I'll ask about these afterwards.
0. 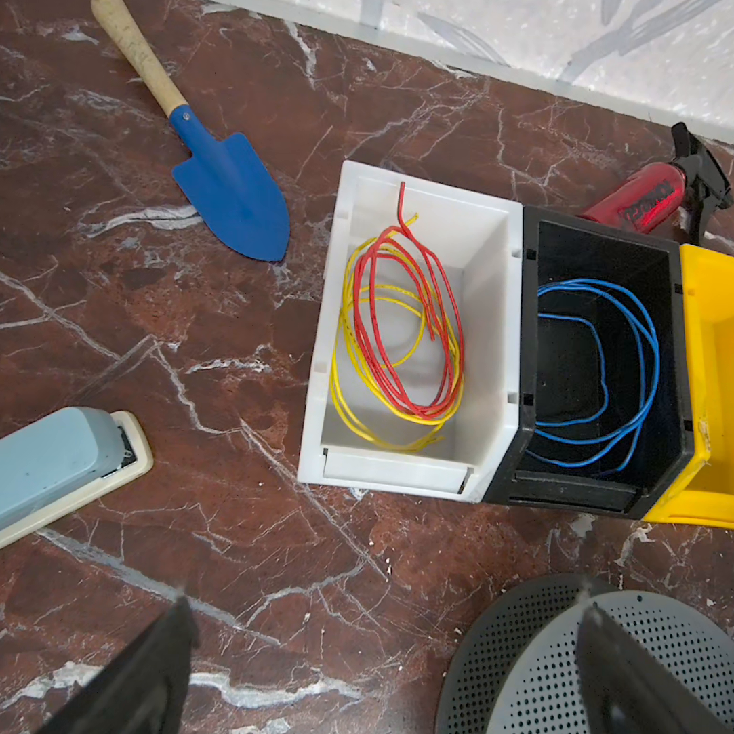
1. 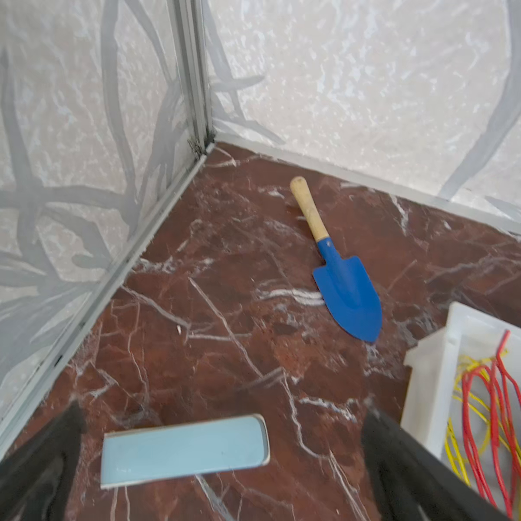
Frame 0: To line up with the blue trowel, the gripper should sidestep left.
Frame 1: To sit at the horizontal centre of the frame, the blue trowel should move left.
